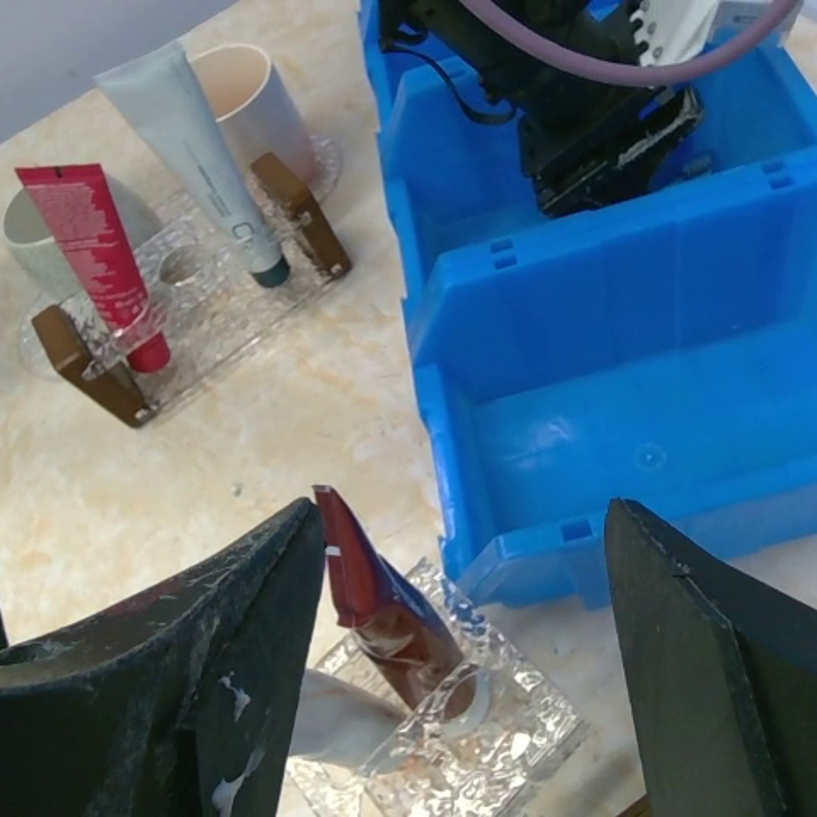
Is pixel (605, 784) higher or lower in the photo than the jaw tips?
Lower.
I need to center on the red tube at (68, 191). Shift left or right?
Left.
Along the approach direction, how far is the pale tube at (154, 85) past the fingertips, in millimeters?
305 mm.
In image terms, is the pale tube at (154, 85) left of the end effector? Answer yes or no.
Yes.
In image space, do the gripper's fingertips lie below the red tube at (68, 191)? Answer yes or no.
Yes.
